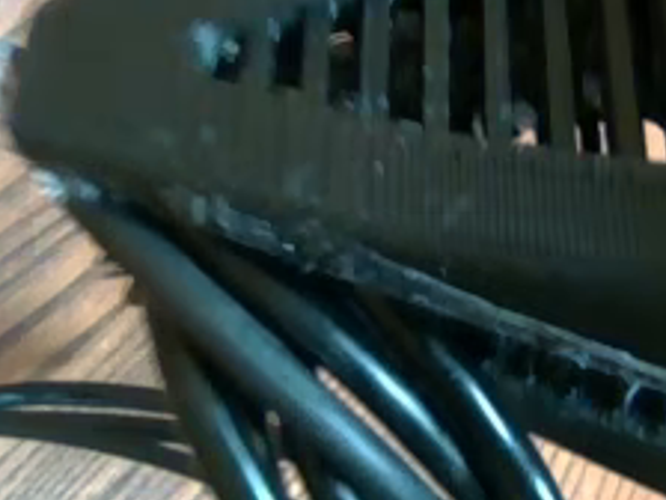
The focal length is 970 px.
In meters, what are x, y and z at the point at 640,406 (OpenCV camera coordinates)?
(0.025, 0.013, 0.075)

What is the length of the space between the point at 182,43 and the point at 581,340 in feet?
0.13

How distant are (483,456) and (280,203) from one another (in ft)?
0.10

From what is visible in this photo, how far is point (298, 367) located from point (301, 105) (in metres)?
0.02

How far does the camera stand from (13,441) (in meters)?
0.20

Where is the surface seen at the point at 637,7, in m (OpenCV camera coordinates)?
(0.026, -0.021, 0.082)

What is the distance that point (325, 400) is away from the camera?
0.08 meters

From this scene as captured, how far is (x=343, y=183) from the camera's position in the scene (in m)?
0.07

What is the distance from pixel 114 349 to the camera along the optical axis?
218mm

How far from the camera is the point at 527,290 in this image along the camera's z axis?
2.57 inches

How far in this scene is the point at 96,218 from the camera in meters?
0.08

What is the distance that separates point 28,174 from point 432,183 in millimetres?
159

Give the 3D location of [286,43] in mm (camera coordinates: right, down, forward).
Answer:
(-3, -17, 82)

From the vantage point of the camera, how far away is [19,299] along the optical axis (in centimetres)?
20.7

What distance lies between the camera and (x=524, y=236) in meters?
0.06

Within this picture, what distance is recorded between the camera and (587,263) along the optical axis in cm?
6.2

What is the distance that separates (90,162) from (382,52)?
0.079 ft
